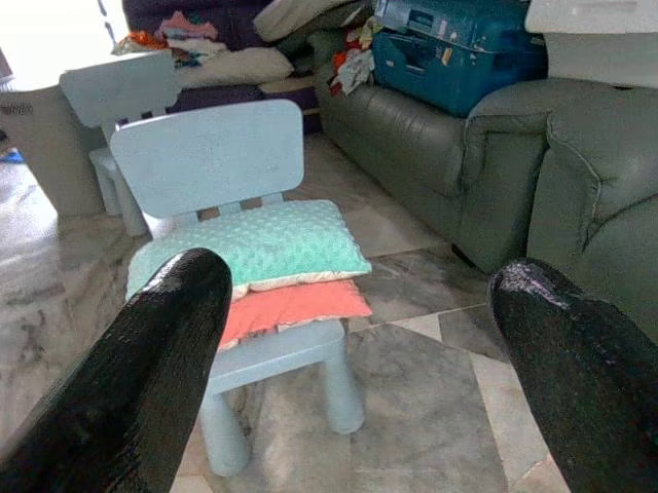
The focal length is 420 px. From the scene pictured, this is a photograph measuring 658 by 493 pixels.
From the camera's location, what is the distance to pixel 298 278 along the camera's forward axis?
2.485ft

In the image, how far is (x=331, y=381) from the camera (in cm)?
87.1

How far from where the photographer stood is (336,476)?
883 mm

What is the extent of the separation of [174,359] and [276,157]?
0.865 meters

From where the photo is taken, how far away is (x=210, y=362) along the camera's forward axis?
3.67 inches

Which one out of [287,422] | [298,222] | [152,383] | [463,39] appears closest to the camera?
[152,383]

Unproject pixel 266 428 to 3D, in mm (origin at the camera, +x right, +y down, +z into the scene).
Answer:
(-151, 429, 979)

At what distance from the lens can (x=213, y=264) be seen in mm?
92

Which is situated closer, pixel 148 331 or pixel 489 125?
pixel 148 331

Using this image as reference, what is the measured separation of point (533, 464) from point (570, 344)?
997 millimetres

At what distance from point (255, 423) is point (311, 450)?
0.153m

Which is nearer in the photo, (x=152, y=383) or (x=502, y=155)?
(x=152, y=383)

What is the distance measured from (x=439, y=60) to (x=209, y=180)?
808 millimetres

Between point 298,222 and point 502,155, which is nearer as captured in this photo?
point 298,222

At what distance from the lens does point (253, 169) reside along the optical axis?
2.949 feet

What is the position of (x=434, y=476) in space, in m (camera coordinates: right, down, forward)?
(0.217, 0.482, 0.871)

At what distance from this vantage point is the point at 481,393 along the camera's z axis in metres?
1.019

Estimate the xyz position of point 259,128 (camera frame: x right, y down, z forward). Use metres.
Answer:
(-0.150, -0.247, 0.875)

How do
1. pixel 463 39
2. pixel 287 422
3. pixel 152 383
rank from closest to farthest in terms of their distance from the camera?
1. pixel 152 383
2. pixel 287 422
3. pixel 463 39

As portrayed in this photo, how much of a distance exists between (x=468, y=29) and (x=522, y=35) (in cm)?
13.9

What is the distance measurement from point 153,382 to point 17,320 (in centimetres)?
164.3

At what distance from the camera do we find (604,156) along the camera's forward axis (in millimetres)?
784

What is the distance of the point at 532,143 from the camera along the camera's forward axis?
97.1cm
